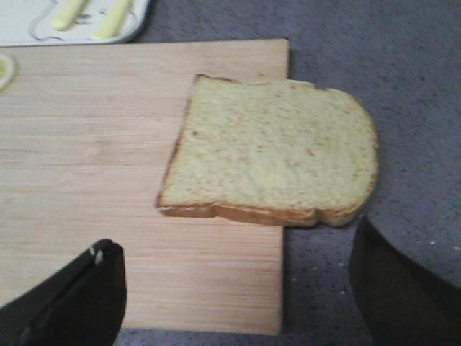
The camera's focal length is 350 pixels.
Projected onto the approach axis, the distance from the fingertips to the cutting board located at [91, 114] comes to 8 inches.
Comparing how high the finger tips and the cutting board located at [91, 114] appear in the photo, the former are lower.
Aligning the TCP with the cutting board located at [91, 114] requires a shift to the left.
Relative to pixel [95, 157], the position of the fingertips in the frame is lower.
